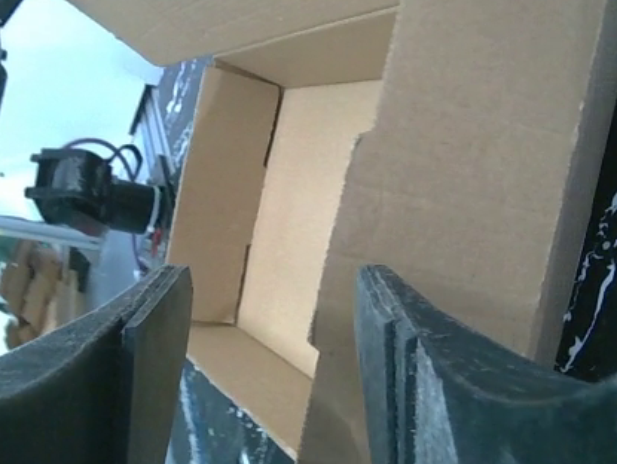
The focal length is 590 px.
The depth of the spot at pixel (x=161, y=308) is 119 mm.
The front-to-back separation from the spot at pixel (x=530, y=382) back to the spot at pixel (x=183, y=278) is 73 mm.
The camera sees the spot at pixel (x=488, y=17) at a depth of 153 mm.
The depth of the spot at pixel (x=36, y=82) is 887 mm.
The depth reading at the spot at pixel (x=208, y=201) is 416 mm.
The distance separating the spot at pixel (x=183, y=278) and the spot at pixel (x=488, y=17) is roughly 104 mm.
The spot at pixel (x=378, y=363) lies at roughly 123 mm from the camera.
